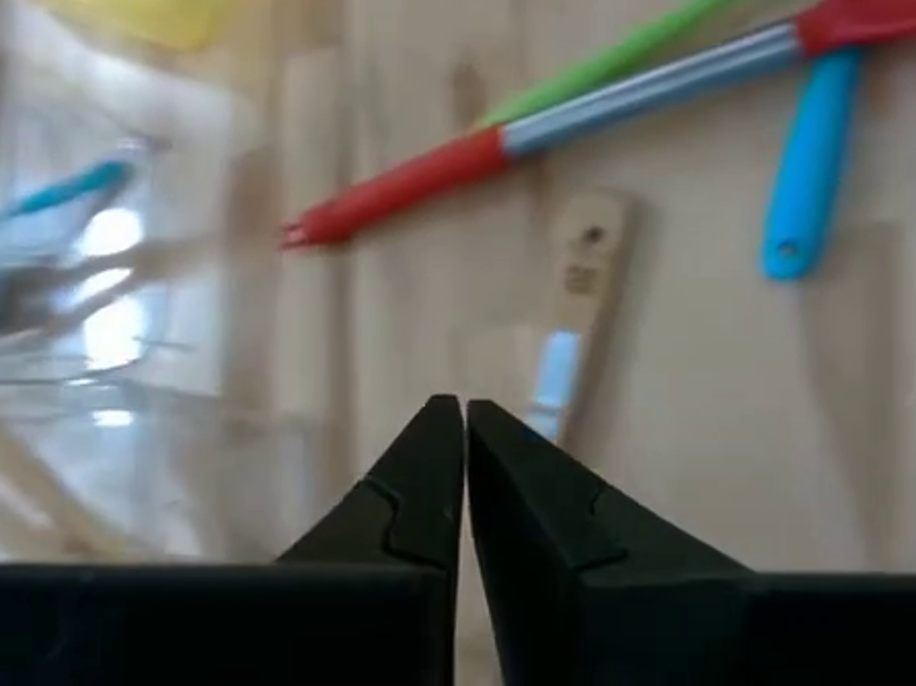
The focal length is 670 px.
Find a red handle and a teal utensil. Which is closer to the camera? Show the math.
Red handle: pixel (467, 161), depth ≈ 28.5 cm
Teal utensil: pixel (799, 212), depth ≈ 22.4 cm
Depths: 22.4 < 28.5
Closer: teal utensil
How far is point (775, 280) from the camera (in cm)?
23.4
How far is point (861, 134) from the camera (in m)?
0.228
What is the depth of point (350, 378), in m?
0.319
